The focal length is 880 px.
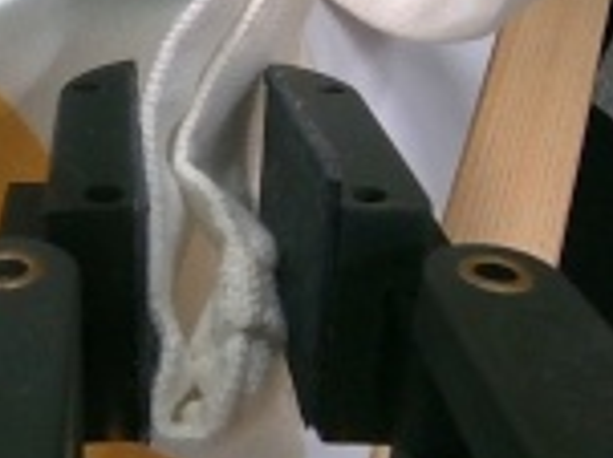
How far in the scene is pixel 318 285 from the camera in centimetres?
8.7

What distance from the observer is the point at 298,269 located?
0.308 feet

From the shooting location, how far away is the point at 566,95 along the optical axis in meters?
0.253

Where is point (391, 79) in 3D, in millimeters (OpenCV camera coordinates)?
(19, -36, 214)

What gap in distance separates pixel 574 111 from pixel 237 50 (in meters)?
0.165

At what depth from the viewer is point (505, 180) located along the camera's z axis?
22.7 centimetres

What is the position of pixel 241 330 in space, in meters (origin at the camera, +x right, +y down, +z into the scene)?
(-0.007, 0.011, 0.096)

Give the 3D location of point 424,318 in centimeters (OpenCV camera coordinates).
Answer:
(0.9, 0.7, 7.8)

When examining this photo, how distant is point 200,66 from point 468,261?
4.4 cm

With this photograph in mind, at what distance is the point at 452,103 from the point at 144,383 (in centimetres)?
14.5

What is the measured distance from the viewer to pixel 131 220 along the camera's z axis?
8.1 cm

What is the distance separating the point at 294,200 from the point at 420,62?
0.132m

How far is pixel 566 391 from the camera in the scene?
6.7 cm

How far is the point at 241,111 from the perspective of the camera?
0.114m

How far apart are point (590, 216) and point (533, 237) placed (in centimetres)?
12.3

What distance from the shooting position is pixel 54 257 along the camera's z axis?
0.076 meters

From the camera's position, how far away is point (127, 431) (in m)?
0.087
